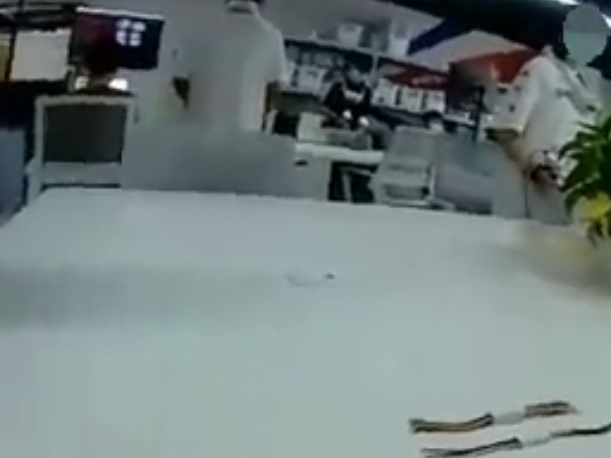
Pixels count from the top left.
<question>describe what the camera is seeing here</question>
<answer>A mostly bare white tabletop with two short bundles of thin wires at the lower right, a green plant at the right edge, and people, chairs and shelves in a blurry room behind.</answer>
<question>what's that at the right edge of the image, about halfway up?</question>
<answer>It's a leafy green plant with a bit of yellow on it.</answer>
<question>Which is the closer of the two, pixel <535, 330> or the white table at <180, 385>?</question>
<answer>the white table at <180, 385></answer>
<question>Tell me the distance from the viewpoint to pixel <325, 430>.</question>
<answer>333 millimetres</answer>
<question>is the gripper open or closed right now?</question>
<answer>Can't tell, no gripper fingers or jaws are visible in this frame.</answer>
<question>camera to pixel <251, 15> distance pls</question>
<answer>2807 millimetres</answer>
